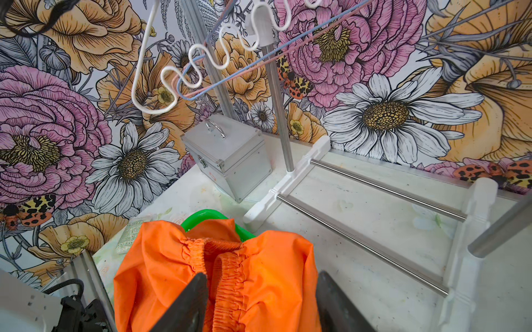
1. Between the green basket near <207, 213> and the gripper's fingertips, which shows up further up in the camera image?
the green basket near <207, 213>
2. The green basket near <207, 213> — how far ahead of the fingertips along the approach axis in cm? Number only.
30.9
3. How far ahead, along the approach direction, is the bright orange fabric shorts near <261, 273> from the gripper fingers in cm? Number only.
13.4
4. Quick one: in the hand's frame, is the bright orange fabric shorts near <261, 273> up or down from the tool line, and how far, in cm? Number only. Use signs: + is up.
-17.4
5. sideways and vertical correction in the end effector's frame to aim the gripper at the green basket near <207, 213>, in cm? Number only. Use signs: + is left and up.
[+13.5, -20.2]
